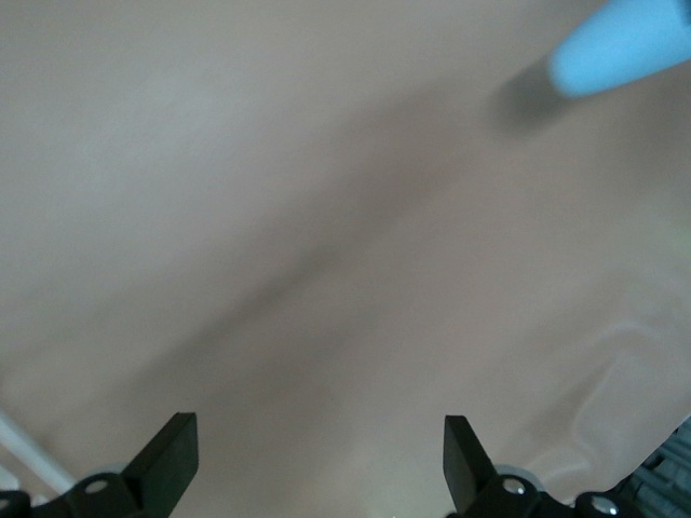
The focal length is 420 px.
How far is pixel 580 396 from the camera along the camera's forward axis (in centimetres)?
68.3

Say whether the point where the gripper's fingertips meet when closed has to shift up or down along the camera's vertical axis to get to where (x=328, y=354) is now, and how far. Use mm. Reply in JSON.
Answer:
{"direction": "down", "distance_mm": 51}

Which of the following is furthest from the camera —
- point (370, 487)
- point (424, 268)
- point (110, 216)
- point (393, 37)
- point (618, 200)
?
point (618, 200)

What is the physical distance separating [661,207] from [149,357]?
77.3cm

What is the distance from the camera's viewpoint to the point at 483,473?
0.372ft

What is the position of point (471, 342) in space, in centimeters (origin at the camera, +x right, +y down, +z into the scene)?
(17.3, 11.2, 59.1)

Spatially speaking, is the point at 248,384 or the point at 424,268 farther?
the point at 424,268

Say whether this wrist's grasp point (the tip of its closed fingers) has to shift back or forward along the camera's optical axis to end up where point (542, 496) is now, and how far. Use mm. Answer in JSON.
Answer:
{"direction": "back", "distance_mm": 62}

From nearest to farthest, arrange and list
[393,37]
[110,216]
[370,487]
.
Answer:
[110,216]
[393,37]
[370,487]

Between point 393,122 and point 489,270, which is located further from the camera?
point 489,270

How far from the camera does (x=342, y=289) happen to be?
0.51 meters

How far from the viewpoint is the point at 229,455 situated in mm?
505

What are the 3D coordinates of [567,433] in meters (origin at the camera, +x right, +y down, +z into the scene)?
(0.363, 0.282, 0.689)

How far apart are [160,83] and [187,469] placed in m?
0.39

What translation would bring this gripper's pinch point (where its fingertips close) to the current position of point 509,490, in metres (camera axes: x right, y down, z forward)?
(0.049, -0.007, -0.063)

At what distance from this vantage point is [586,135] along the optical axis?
590mm

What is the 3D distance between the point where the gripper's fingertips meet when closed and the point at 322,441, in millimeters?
415

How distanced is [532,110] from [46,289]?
608 mm

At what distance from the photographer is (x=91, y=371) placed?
438mm

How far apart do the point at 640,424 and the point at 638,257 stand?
0.32m

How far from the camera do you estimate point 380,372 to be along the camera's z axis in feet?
1.81

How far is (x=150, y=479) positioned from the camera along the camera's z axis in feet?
0.38

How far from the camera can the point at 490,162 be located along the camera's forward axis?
54.7 centimetres

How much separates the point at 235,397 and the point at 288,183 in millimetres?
258

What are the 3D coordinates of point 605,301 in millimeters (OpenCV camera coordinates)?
(408, 61, 662)

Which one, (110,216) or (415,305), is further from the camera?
(415,305)

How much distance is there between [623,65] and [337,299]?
16.14 inches
